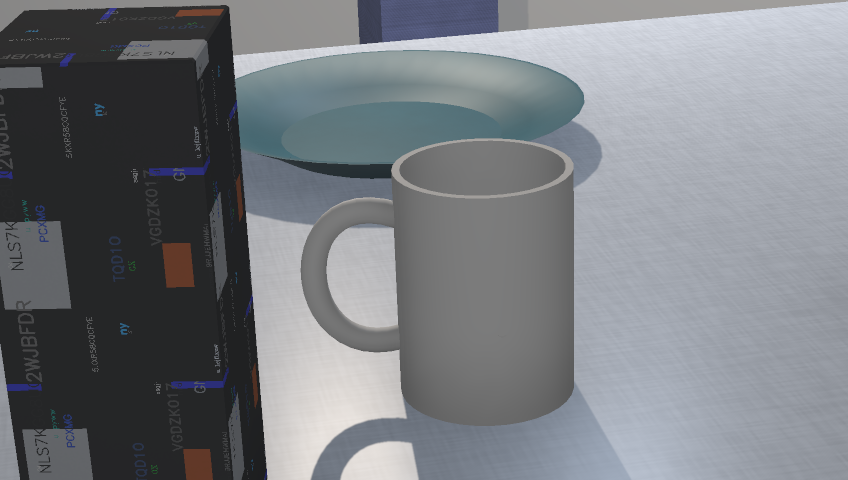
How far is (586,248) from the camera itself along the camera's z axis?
2.530 ft

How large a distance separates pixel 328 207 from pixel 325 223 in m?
0.226

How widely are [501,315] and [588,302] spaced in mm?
127

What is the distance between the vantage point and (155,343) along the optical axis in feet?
1.591

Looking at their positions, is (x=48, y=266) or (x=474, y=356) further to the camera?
(x=474, y=356)

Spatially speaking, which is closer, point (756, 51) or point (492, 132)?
point (492, 132)

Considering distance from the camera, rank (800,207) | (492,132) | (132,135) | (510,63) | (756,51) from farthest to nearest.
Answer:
(756,51), (510,63), (492,132), (800,207), (132,135)

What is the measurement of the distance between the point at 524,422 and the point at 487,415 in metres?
0.015

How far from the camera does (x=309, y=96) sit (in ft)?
3.249

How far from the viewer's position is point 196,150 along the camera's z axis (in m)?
0.461

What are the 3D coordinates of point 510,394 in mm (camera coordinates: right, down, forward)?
(33, 58, 606)

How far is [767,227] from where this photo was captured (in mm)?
788

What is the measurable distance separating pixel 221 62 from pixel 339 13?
10.777 ft

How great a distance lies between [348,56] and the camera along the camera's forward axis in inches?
40.31

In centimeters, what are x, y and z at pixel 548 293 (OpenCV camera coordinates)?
(4.6, 2.0, 59.9)

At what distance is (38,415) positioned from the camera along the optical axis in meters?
0.495

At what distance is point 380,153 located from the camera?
2.959 feet
